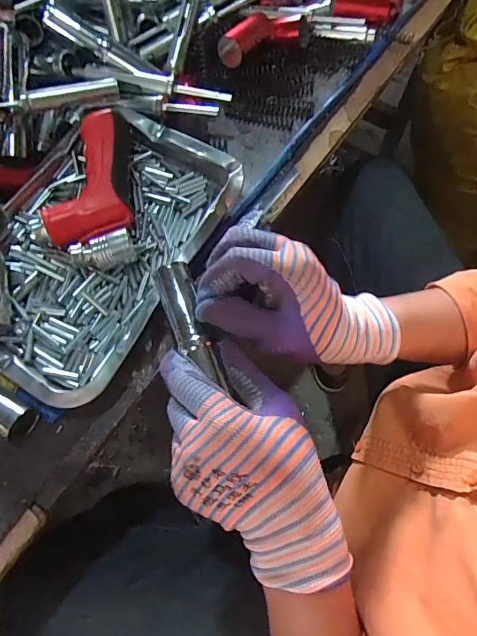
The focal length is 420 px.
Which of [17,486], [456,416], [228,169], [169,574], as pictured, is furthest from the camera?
[169,574]

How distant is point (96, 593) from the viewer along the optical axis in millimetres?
412

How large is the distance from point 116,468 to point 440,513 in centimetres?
75.5

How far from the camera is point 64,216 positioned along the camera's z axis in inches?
13.91

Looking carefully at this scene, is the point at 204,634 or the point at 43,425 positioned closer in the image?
the point at 43,425

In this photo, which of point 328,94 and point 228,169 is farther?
point 328,94

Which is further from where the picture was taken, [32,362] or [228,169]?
[228,169]

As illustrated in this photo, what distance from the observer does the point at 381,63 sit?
49.0 cm

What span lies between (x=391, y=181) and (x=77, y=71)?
39.4 centimetres

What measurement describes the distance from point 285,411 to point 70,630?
1.142 ft

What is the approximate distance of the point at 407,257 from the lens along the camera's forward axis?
0.539 m

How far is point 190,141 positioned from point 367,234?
262 millimetres

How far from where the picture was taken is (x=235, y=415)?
23.6 cm

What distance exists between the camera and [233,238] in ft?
0.918

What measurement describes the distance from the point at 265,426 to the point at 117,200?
0.235 metres

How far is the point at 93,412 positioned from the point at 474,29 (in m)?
0.671

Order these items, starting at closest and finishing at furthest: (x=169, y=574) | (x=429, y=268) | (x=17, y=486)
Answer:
(x=17, y=486) → (x=169, y=574) → (x=429, y=268)

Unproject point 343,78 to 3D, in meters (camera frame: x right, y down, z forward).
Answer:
(0.119, -0.270, 0.472)

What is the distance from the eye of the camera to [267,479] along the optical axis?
0.775ft

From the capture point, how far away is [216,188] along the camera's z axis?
403 mm

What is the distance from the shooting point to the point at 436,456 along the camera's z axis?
0.294 metres

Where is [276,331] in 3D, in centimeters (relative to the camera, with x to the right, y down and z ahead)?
(2.5, 0.9, 28.1)

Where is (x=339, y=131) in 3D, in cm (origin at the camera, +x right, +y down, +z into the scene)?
(10.8, -19.9, 44.5)
